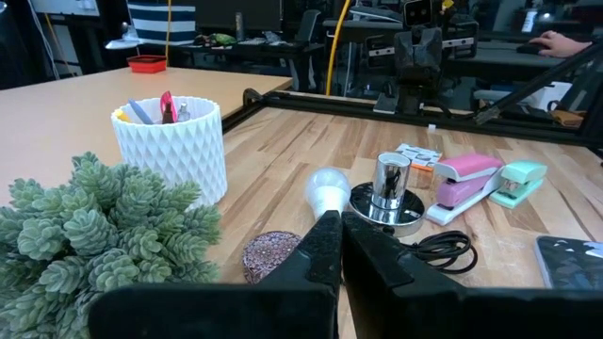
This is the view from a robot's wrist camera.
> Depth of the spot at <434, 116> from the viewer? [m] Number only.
0.717
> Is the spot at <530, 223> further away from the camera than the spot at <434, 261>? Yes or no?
yes
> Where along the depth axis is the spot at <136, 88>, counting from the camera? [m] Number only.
0.989
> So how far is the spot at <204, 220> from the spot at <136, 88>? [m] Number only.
0.961
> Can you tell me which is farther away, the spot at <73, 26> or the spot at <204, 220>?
spot at <73, 26>
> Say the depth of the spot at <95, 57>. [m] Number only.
3.834
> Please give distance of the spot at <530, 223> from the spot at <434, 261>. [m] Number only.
0.165
